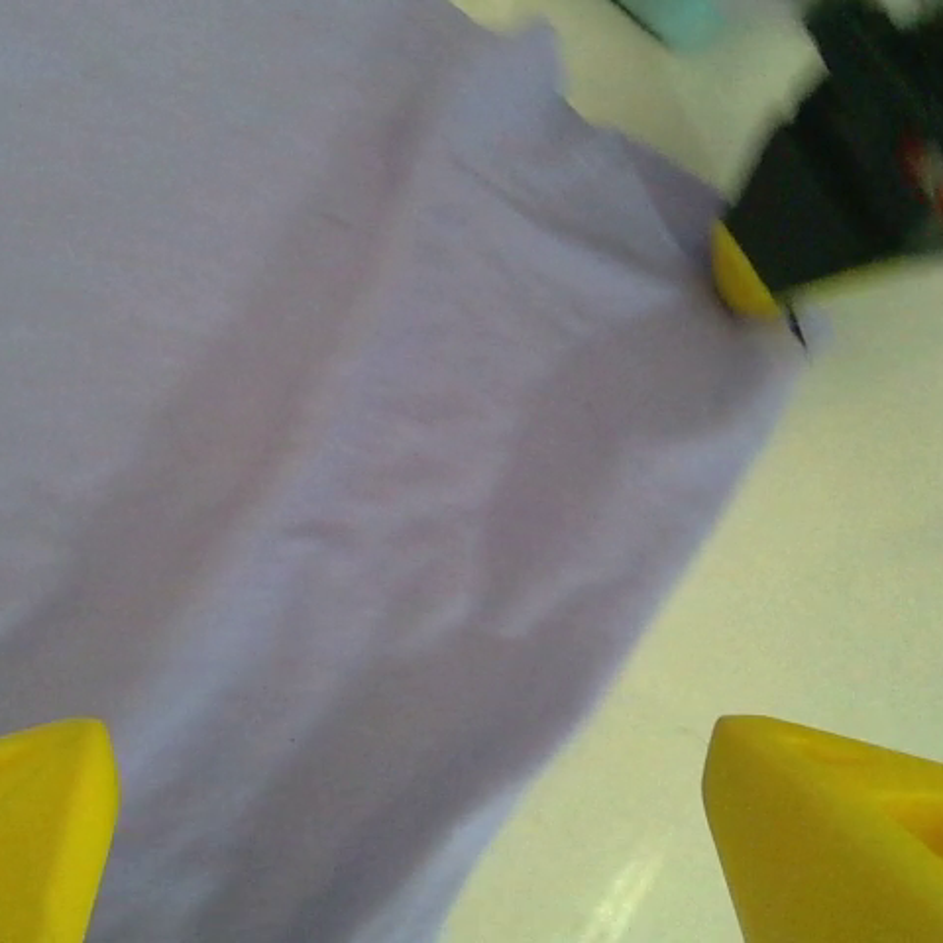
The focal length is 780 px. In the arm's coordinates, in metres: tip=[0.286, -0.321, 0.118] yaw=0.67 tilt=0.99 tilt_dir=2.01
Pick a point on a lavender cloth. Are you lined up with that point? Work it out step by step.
Lavender cloth: pixel (268, 397)
Spot straight below the gripper: (277, 819)
Offset right in the image ≈ -0.010 m
Offset up in the image ≈ 0.106 m
Image right, in the arm's axes = (cos(yaw), sin(yaw)) = (cos(0.67), sin(0.67)) = (0.784, 0.621)
Image up, in the arm's axes = (-sin(yaw), cos(yaw)) = (-0.621, 0.784)
Move = offset right × image right + offset up × image up = -0.010 × (0.784, 0.621) + 0.106 × (-0.621, 0.784) = (-0.074, 0.077) m
Goal = tip + move = (0.286, -0.321) + (-0.074, 0.077) = (0.212, -0.244) m
Distance to move = √((-0.074)² + 0.077²) = 0.107 m
Lined up (within 0.02 m)? 0.107 ≥ 0.02, so no
